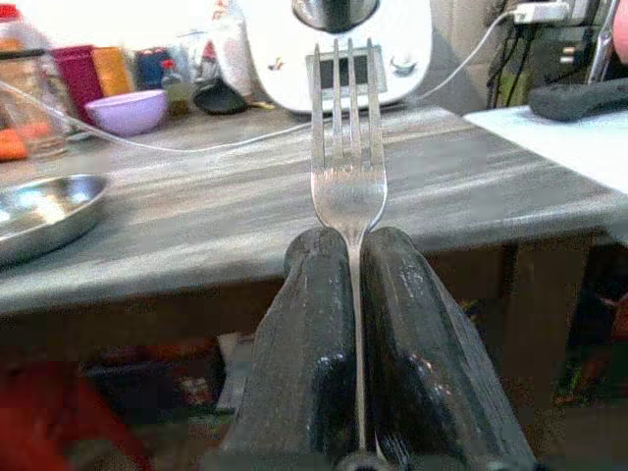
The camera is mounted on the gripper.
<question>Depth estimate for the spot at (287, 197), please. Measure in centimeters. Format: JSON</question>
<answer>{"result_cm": 36.2}</answer>
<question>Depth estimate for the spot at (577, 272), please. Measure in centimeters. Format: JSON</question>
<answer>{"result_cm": 32.3}</answer>
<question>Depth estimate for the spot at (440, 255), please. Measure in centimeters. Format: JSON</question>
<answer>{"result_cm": 29.3}</answer>
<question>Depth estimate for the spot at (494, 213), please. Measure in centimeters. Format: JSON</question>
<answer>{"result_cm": 28.7}</answer>
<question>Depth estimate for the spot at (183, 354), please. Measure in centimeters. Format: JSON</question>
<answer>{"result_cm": 95.7}</answer>
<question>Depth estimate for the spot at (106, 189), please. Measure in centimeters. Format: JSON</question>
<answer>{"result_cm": 34.6}</answer>
